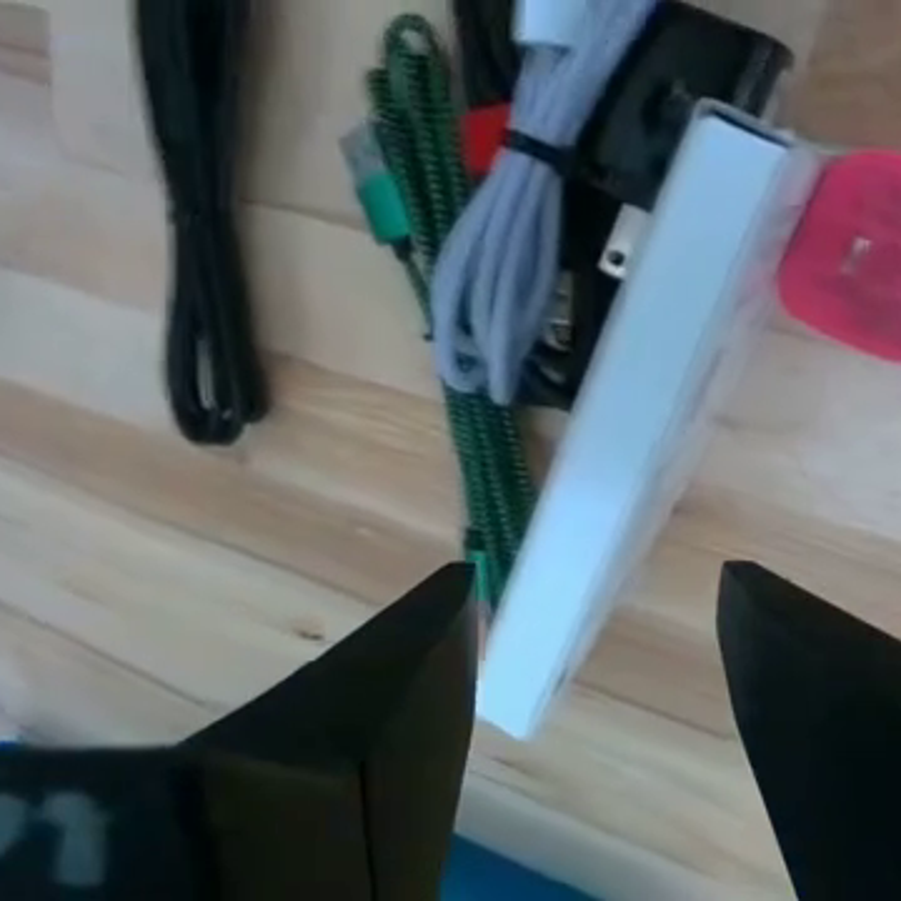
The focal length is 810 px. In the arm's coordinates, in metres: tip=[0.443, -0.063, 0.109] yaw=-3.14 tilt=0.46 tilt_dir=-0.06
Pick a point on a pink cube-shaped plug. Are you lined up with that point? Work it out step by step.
Pink cube-shaped plug: pixel (894, 223)
Going straight down, the gripper lands at: (767, 408)
Gap right in the image ≈ 0.026 m
Gap up in the image ≈ 0.047 m
Image right, in the arm's axes = (cos(yaw), sin(yaw)) = (cos(-3.14), sin(-3.14)) = (-1.000, -0.002)
Image up, in the arm's axes = (-sin(yaw), cos(yaw)) = (0.002, -1.000)
Move = gap right × image right + gap up × image up = 0.026 × (-1.000, -0.002) + 0.047 × (0.002, -1.000) = (-0.026, -0.047) m
New position = tip + move = (0.443, -0.063) + (-0.026, -0.047) = (0.417, -0.110) m
Length of the move = √((-0.026)² + (-0.047)²) = 0.054 m
Lined up (within 0.02 m)? 0.054 ≥ 0.02, so no
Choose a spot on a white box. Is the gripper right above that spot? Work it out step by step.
White box: pixel (629, 411)
Going straight down, the gripper lands at: (767, 408)
Gap right in the image ≈ -0.007 m
Gap up in the image ≈ 0.019 m
Image right, in the arm's axes = (cos(yaw), sin(yaw)) = (cos(-3.14), sin(-3.14)) = (-1.000, -0.002)
Image up, in the arm's axes = (-sin(yaw), cos(yaw)) = (0.002, -1.000)
Move = gap right × image right + gap up × image up = -0.007 × (-1.000, -0.002) + 0.019 × (0.002, -1.000) = (0.007, -0.019) m
New position = tip + move = (0.443, -0.063) + (0.007, -0.019) = (0.450, -0.082) m
Length of the move = √(0.007² + (-0.019)²) = 0.02025 m
Lined up (within 0.02 m)? 0.02025 ≥ 0.02, so no
